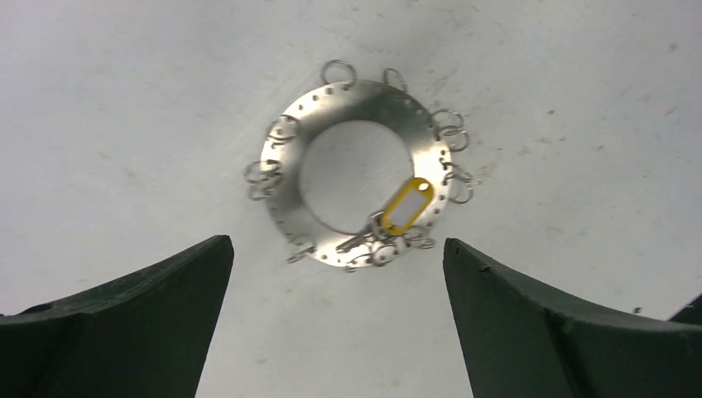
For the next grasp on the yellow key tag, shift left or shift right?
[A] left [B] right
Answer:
B
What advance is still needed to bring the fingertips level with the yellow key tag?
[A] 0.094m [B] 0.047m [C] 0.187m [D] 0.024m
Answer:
A
